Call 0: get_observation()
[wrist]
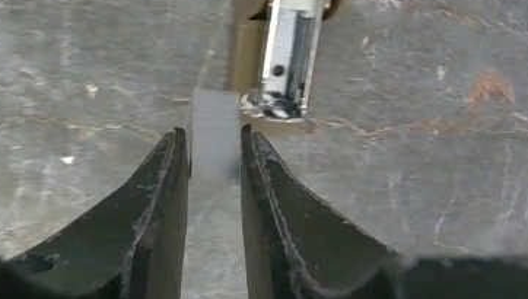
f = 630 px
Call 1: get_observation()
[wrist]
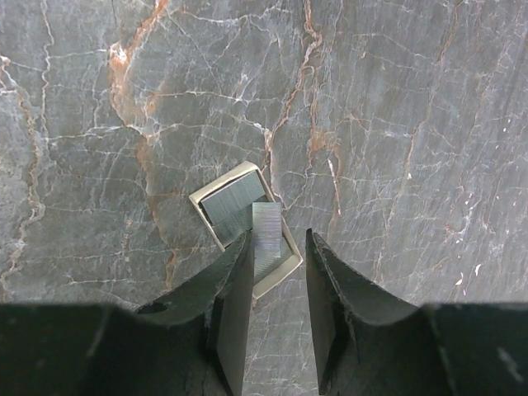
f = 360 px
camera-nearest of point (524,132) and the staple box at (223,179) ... The staple box at (223,179)
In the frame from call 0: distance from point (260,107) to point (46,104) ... 6.7 cm
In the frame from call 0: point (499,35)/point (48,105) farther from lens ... Point (499,35)
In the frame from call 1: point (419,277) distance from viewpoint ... 25.1 cm
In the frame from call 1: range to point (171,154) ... 14.1 cm
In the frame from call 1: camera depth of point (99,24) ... 11.8 cm
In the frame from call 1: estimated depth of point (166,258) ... 15.2 cm
